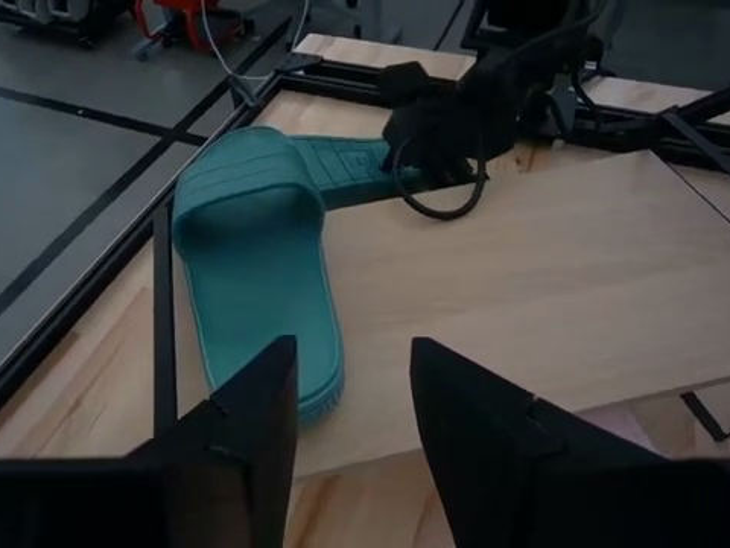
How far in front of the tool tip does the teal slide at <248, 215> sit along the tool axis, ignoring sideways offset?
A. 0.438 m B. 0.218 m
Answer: B
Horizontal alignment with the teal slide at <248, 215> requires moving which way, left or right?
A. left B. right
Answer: A
